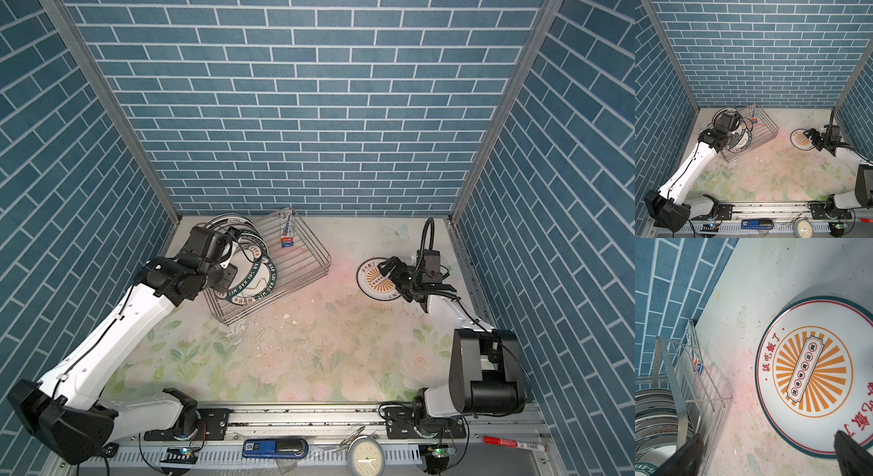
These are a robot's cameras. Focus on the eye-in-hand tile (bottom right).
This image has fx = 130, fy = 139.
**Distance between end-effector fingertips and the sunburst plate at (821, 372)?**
10.4 cm

